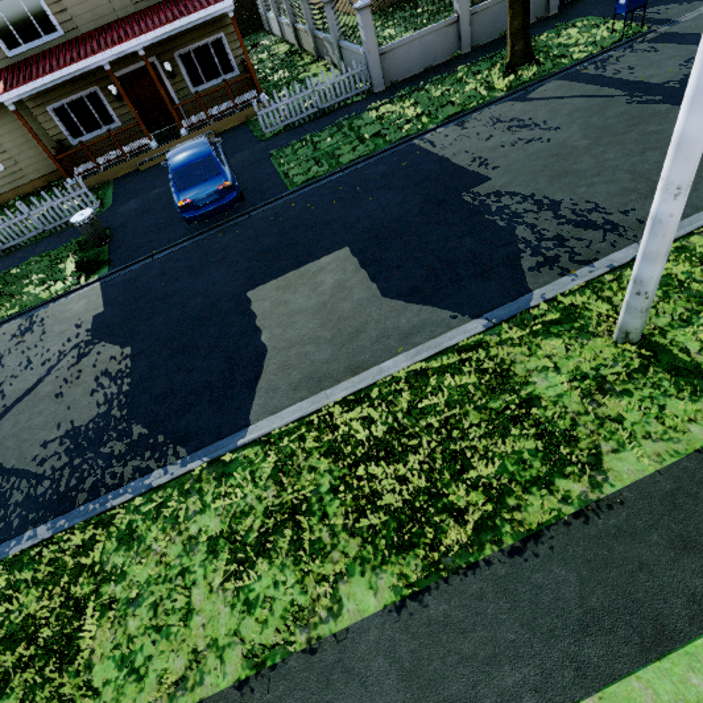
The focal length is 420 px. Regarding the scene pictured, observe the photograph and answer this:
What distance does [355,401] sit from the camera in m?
6.34

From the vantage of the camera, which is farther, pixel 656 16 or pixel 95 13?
pixel 95 13

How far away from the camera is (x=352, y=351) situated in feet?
23.0

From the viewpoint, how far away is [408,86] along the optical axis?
13836 millimetres

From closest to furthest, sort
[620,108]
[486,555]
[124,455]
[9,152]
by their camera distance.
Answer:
[486,555]
[124,455]
[620,108]
[9,152]

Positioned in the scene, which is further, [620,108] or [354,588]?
[620,108]

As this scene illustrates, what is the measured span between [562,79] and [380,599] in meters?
13.4

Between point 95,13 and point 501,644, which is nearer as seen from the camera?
point 501,644

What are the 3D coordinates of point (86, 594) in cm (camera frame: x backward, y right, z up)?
(-539, -340, -310)

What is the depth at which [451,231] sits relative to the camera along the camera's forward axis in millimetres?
8384

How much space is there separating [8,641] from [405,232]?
29.1ft

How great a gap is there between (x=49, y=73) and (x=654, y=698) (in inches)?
749

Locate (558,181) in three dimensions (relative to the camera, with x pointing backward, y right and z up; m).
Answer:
(-8.54, 4.16, 3.45)

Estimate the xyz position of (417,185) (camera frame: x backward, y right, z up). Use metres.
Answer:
(-9.86, 1.53, 3.92)

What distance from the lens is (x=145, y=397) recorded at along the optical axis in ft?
24.8

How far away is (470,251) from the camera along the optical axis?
7861 mm

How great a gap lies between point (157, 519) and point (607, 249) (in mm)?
8088

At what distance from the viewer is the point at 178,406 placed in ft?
23.6

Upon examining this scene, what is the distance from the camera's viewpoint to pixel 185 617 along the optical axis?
15.8 feet

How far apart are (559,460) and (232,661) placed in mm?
4114

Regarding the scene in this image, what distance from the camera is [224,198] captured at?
10.7 metres

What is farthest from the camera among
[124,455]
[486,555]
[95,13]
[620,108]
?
[95,13]

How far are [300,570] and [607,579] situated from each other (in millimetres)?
3133
